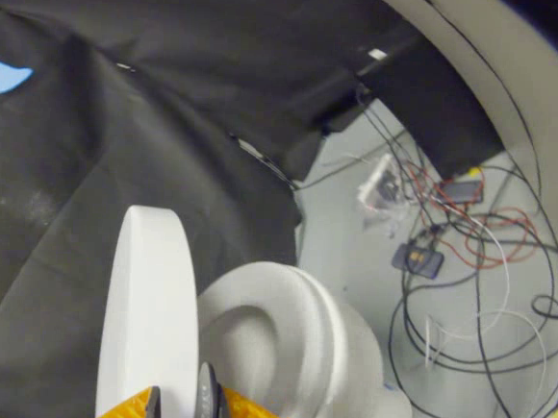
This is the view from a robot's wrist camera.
Q1. From where this photo was taken, how far away is the spot at pixel (8, 186)?
A1. around 20 in

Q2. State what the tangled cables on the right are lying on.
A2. The tangled cables are lying on the grey floor.

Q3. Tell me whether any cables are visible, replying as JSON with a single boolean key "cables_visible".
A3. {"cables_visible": true}

Q4. Tell me the distance from the viewpoint to the spot at pixel (295, 237).
A4. around 43 in

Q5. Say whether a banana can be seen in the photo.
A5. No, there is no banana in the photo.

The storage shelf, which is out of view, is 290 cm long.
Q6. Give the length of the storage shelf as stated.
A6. The storage shelf is 290 cm long.

Q7. Which is nearer to us in this shot, the floor near (352, 229) or the spot near (63, 199)?
A7. the spot near (63, 199)

